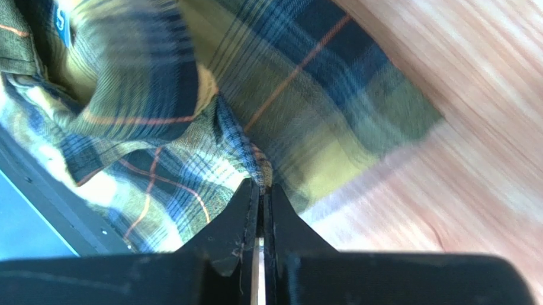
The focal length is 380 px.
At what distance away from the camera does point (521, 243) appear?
0.172m

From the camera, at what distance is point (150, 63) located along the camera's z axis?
16.4 centimetres

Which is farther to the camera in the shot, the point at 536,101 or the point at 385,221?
the point at 385,221

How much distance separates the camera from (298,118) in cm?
18.3

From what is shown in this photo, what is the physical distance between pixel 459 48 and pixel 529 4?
2.6 centimetres

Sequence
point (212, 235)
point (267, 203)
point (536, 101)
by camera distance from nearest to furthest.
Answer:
1. point (212, 235)
2. point (267, 203)
3. point (536, 101)

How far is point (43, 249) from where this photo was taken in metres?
0.537

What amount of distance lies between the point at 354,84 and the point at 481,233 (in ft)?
0.305

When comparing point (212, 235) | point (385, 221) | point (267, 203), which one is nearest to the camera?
point (212, 235)

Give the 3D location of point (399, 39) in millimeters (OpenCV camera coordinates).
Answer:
(53, -47, 158)

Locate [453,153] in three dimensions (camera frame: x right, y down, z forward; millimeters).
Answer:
(80, 0, 169)

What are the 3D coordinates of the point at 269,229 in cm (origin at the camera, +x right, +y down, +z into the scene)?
(0.0, 1.9, 9.5)

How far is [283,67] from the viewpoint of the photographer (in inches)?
6.90

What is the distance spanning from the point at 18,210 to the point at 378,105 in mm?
539

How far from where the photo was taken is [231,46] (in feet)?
0.596

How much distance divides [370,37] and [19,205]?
531mm

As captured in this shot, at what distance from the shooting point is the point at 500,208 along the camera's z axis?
0.170 metres

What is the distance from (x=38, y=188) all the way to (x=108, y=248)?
113mm

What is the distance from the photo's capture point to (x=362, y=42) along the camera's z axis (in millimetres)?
161

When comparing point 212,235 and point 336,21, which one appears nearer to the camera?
point 212,235

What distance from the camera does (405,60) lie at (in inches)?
6.34

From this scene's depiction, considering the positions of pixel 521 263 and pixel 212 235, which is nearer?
pixel 212 235

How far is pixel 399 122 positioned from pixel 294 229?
9.5 centimetres
